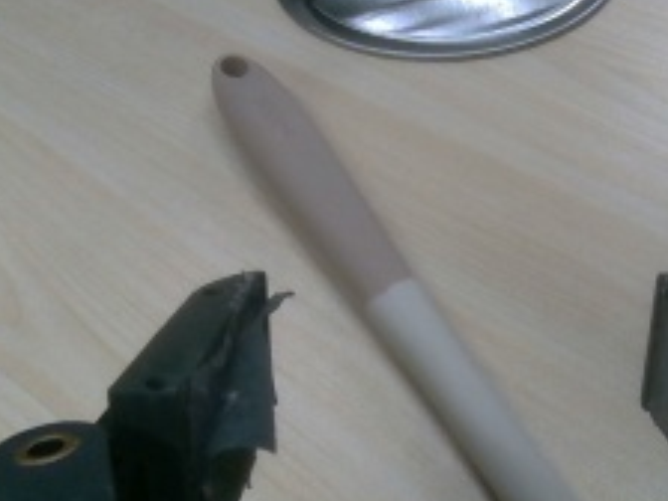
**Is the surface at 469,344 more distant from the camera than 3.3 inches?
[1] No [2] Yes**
[2] Yes

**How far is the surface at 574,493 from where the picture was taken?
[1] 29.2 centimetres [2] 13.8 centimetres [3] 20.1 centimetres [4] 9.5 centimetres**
[2] 13.8 centimetres

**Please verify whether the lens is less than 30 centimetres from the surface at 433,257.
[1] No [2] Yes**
[2] Yes

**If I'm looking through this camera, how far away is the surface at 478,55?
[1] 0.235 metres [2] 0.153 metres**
[1] 0.235 metres

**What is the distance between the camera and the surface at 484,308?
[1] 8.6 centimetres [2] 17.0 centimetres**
[2] 17.0 centimetres

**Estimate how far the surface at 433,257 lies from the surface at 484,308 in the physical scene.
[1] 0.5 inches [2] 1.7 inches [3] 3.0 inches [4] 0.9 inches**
[4] 0.9 inches

